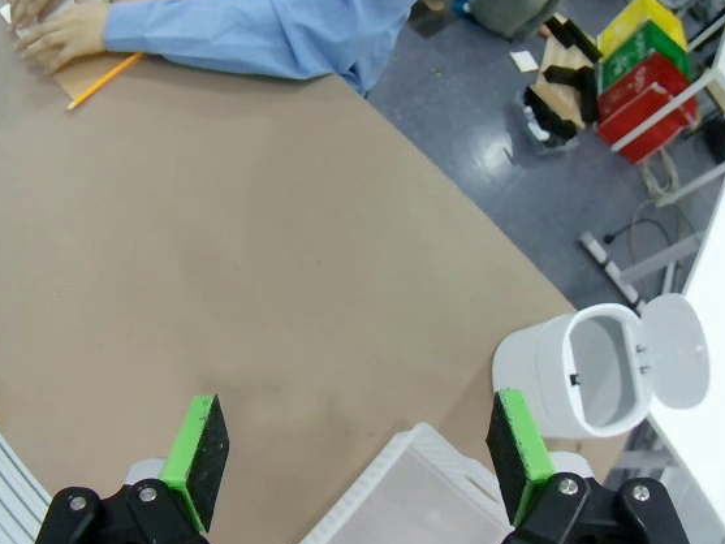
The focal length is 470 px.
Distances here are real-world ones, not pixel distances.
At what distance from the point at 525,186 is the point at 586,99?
686 mm

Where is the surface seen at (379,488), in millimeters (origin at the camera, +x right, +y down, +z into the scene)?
(18, 228, 463)

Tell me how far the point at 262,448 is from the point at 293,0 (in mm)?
499

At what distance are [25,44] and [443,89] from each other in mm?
1617

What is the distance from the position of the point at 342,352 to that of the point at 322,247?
0.117m

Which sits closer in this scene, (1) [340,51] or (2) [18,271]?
(2) [18,271]

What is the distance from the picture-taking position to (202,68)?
0.549m

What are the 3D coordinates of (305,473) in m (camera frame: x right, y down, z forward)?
(-0.058, 0.204, 0.450)

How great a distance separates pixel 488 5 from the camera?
6.118ft

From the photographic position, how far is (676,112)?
166.7 cm

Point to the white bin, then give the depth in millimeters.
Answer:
[561,379], 415 millimeters

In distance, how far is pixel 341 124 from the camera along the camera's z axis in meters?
0.577

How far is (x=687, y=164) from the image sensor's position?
2.211m

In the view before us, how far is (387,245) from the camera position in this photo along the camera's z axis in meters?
0.545

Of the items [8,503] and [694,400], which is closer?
[694,400]

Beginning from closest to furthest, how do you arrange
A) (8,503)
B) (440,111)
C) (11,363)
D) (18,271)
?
(11,363), (18,271), (8,503), (440,111)

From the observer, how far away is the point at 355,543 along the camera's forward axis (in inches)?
17.32

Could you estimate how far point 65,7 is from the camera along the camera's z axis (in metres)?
0.517
